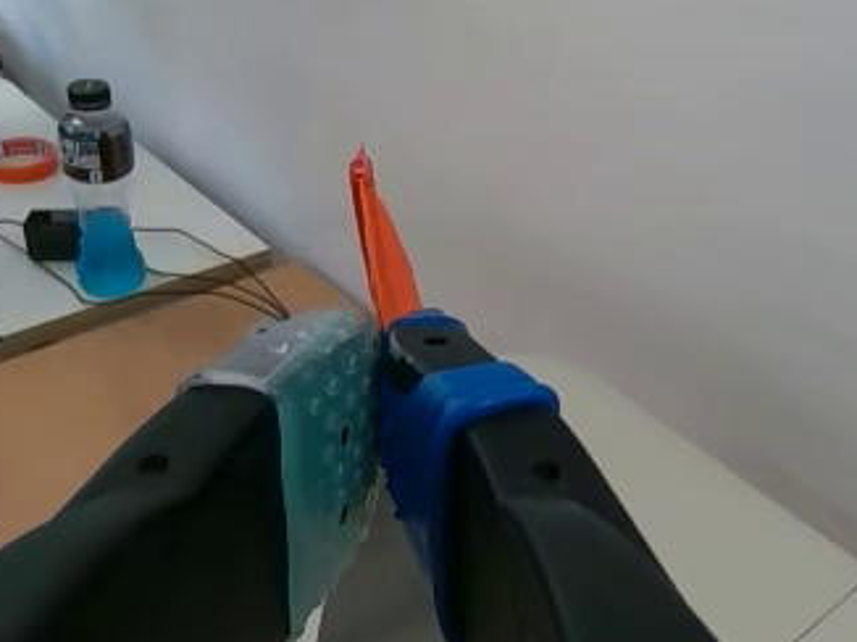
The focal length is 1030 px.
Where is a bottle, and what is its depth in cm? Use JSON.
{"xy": [93, 135], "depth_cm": 97.5}
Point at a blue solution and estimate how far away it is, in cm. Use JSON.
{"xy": [111, 264], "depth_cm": 107.8}
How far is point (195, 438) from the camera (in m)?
0.095
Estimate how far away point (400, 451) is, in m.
0.118
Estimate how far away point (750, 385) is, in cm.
77.5
